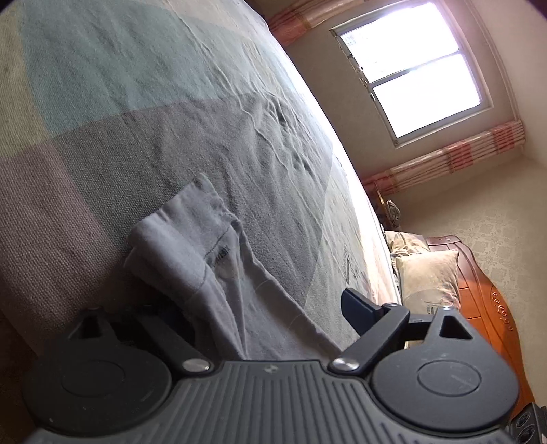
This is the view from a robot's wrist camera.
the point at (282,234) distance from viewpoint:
0.276 m
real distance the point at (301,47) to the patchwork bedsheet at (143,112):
2.565 m
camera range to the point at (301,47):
2.030 m
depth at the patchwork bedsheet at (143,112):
0.161 m
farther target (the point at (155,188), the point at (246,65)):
the point at (246,65)
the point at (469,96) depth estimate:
1.873 m
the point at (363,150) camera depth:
2.460 m
